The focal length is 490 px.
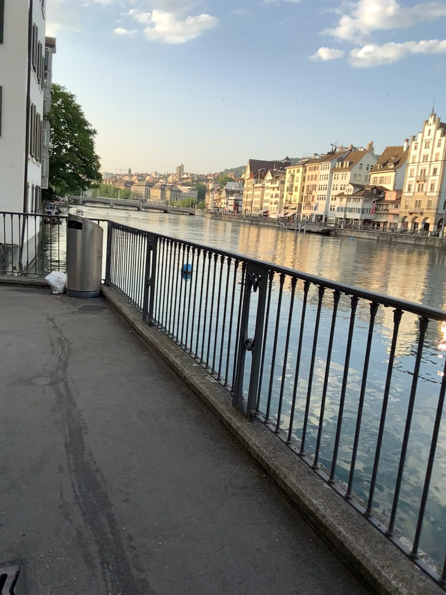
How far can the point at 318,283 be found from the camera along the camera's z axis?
2400 mm

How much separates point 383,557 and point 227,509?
76 cm

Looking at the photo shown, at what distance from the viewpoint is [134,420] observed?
3275 mm

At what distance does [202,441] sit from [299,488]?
0.84m

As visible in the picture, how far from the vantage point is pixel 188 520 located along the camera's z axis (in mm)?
2287

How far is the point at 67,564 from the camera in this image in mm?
1969

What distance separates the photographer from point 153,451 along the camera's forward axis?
2.90 m

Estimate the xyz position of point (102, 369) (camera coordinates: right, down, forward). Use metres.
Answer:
(-1.03, 0.62, 4.18)

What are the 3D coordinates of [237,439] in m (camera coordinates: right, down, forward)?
(0.08, 0.88, 3.03)

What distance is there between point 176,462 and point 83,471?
19.9 inches

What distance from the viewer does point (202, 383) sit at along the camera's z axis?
364cm

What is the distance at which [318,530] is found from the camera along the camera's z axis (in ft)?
7.40

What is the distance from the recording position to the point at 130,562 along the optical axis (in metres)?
2.00

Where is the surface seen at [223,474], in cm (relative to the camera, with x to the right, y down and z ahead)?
(-1, 97, 270)

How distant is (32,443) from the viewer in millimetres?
2861
